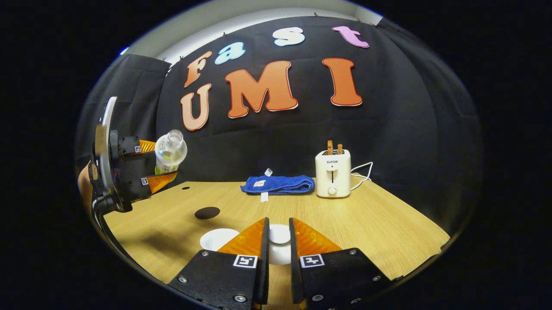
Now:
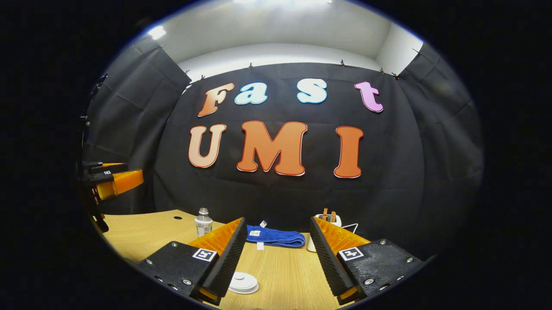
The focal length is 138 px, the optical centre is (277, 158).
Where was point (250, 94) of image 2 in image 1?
[228, 53]
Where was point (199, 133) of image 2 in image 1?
[189, 99]
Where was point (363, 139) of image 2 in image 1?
[355, 68]
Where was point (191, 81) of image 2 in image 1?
[171, 64]
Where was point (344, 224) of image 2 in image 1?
[354, 164]
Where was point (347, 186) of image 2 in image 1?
[350, 116]
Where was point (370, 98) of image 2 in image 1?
[352, 37]
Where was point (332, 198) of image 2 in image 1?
[337, 130]
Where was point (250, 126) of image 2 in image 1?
[233, 76]
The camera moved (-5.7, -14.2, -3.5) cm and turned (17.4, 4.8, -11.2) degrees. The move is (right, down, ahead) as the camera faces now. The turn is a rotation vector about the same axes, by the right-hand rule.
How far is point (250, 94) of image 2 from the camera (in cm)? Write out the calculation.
Match in image 1: (228, 53)
Lens distortion: too large to triangulate
Estimated depth ≈ 84.6 cm
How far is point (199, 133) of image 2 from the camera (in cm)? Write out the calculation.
Match in image 1: (189, 99)
Lens distortion: too large to triangulate
Estimated depth ≈ 82.3 cm
